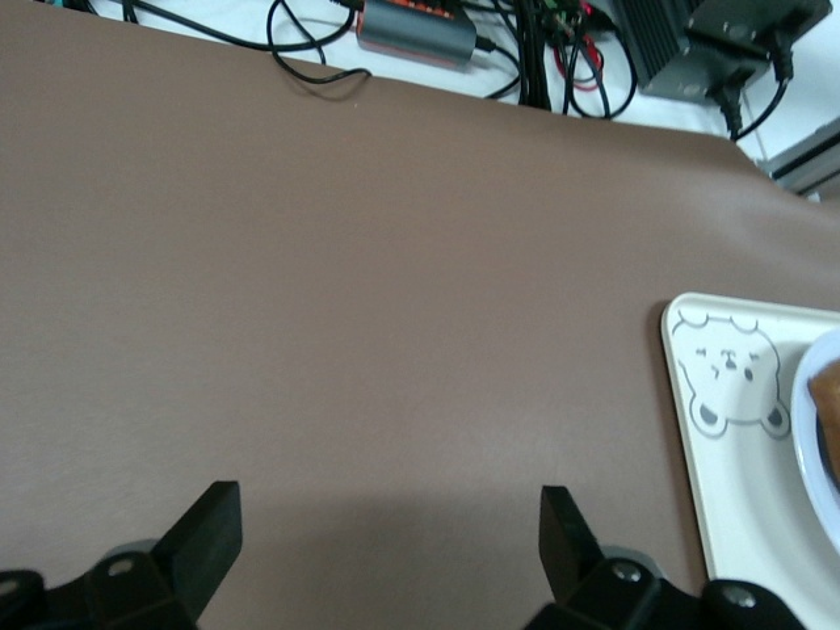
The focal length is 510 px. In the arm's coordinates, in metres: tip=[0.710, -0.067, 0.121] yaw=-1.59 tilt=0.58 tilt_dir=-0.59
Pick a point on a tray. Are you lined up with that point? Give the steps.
Tray: at (733, 351)
Going straight down, the gripper lands at: (330, 520)
Offset right in the picture ≈ 0.320 m
Offset up in the picture ≈ 0.123 m
Picture right, in the arm's axes = (cos(yaw), sin(yaw)) = (cos(-1.59), sin(-1.59)) = (-0.019, -1.000)
Picture up, in the arm's axes = (-sin(yaw), cos(yaw)) = (1.000, -0.019)
Move = offset right × picture right + offset up × picture up = 0.320 × (-0.019, -1.000) + 0.123 × (1.000, -0.019) = (0.117, -0.322) m
Target = tip + move = (0.710, -0.067) + (0.117, -0.322) = (0.827, -0.389) m
Length of the move = √(0.117² + (-0.322)²) = 0.343 m
Lined up (within 0.02 m)? 0.343 ≥ 0.02, so no
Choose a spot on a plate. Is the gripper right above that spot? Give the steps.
Plate: at (809, 462)
Going straight down, the gripper lands at: (330, 520)
Offset right in the picture ≈ 0.323 m
Offset up in the picture ≈ 0.031 m
Picture right, in the arm's axes = (cos(yaw), sin(yaw)) = (cos(-1.59), sin(-1.59)) = (-0.019, -1.000)
Picture up, in the arm's axes = (-sin(yaw), cos(yaw)) = (1.000, -0.019)
Move = offset right × picture right + offset up × picture up = 0.323 × (-0.019, -1.000) + 0.031 × (1.000, -0.019) = (0.025, -0.324) m
Target = tip + move = (0.710, -0.067) + (0.025, -0.324) = (0.735, -0.391) m
Length of the move = √(0.025² + (-0.324)²) = 0.325 m
Lined up (within 0.02 m)? 0.325 ≥ 0.02, so no
